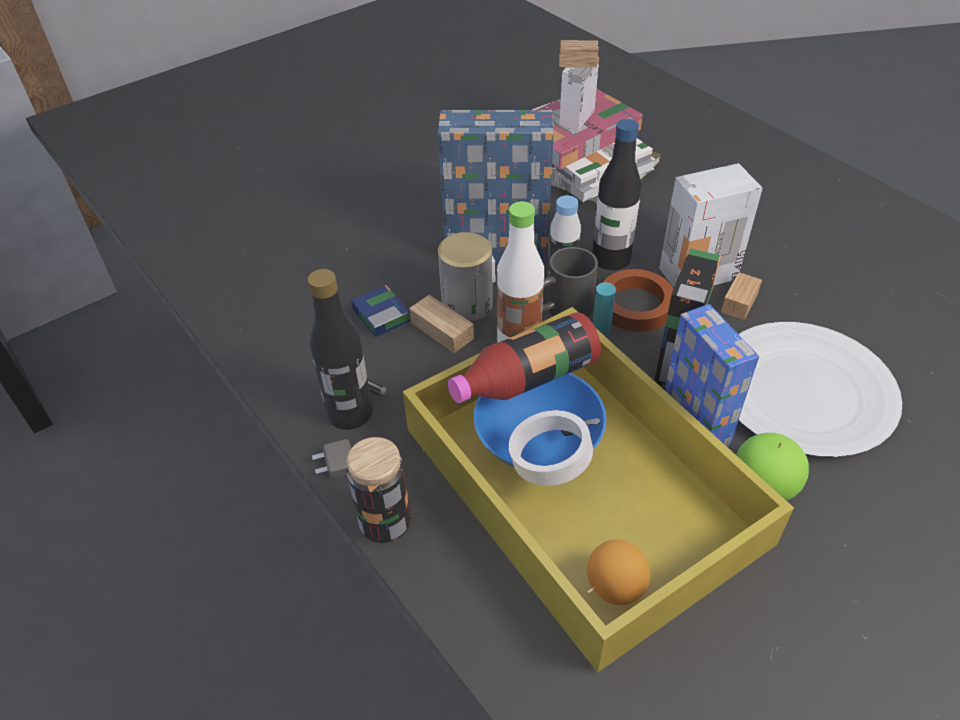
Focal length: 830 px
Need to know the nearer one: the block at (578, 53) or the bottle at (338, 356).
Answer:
The bottle is in front.
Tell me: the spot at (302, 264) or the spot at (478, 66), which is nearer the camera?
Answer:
Pretty sure it's the spot at (302, 264).
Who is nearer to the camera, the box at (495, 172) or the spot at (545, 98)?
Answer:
It's the box at (495, 172).
